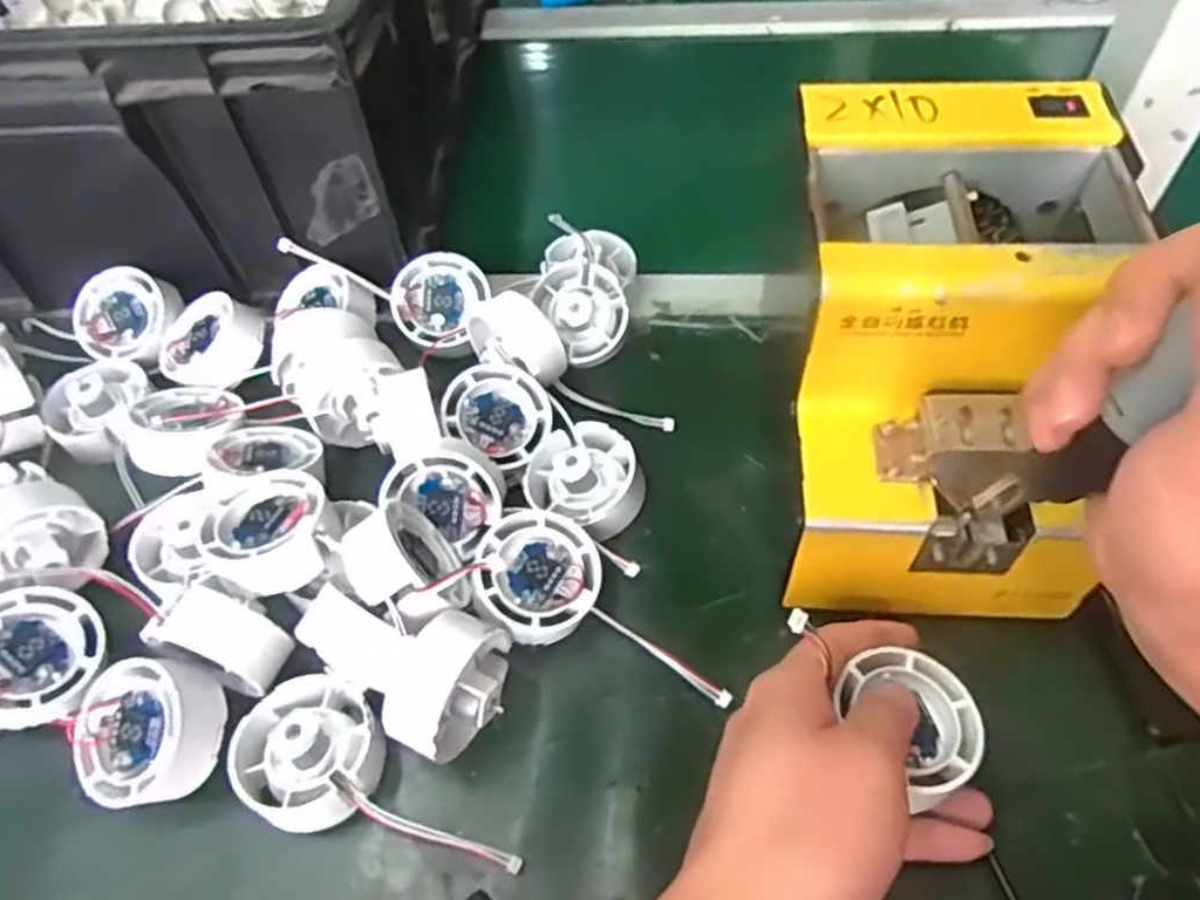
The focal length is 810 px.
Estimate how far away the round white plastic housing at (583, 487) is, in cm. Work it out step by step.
Edge pixels: (535, 450), (642, 506)
True size ≈ 5.8 cm
Apparent size = √((642 − 535)² + (506 − 450)²) = 121 px
Distance = focal length × true size ÷ apparent size = 810 × 5.8 ÷ 121 = 38.8 cm
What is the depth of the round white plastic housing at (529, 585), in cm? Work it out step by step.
Edge pixels: (536, 509), (536, 645)
True size ≈ 6.0 cm
Apparent size = 645 − 509 = 136 px
Distance = focal length × true size ÷ apparent size = 810 × 6.0 ÷ 136 = 35.7 cm
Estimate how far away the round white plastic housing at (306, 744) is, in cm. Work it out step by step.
Edge pixels: (227, 753), (387, 753)
True size ≈ 6.4 cm
Apparent size = 387 − 227 = 160 px
Distance = focal length × true size ÷ apparent size = 810 × 6.4 ÷ 160 = 32.4 cm
